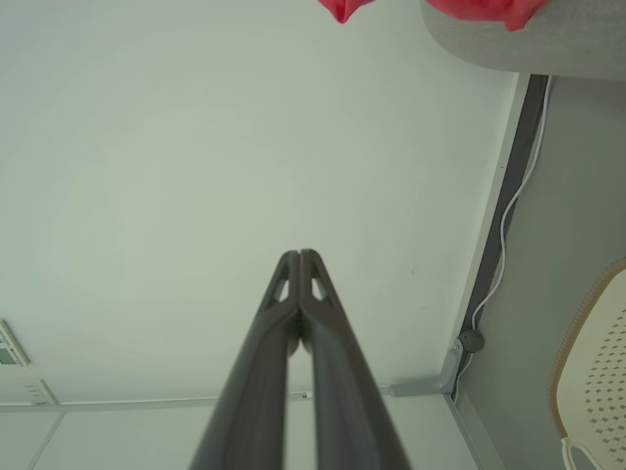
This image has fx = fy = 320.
### Which one's nearer, point column 447, row 316 or point column 274, row 50?
point column 274, row 50

### How far is point column 463, row 121 from where the picture was taken?
~0.594 meters

### For this image, determine the depth of point column 38, row 147.
~0.525 meters

### What's the depth of point column 433, row 126 in this frame?
~0.592 meters

